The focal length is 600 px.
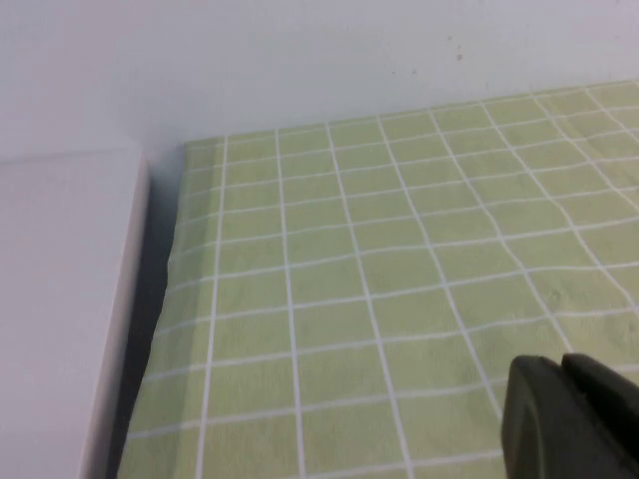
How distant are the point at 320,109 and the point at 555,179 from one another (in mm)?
231

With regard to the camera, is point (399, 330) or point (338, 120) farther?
point (338, 120)

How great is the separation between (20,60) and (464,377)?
465mm

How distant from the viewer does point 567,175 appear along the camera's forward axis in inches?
18.16

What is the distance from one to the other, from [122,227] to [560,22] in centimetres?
42.6

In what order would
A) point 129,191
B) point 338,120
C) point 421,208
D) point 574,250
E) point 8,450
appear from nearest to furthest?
1. point 8,450
2. point 574,250
3. point 421,208
4. point 129,191
5. point 338,120

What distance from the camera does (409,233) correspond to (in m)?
0.425

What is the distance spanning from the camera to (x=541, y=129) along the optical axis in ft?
1.720

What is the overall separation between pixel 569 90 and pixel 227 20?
1.078 ft

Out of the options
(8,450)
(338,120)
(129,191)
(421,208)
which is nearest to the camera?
(8,450)

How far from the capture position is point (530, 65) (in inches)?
22.45

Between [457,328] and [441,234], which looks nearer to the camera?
[457,328]

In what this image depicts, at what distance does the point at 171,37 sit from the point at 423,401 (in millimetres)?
390

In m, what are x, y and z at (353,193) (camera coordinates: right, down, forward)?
(0.027, -0.039, 0.478)

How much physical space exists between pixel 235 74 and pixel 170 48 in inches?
2.38

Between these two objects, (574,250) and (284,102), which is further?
(284,102)

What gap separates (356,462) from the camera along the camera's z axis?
281 mm

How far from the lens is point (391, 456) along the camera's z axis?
28.2 centimetres

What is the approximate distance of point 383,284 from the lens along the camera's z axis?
382mm

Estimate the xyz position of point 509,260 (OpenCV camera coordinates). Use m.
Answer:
(0.122, 0.012, 0.387)

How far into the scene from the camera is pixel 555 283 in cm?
36.4

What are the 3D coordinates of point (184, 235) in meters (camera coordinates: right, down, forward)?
(-0.104, -0.005, 0.458)

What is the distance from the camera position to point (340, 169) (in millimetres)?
512
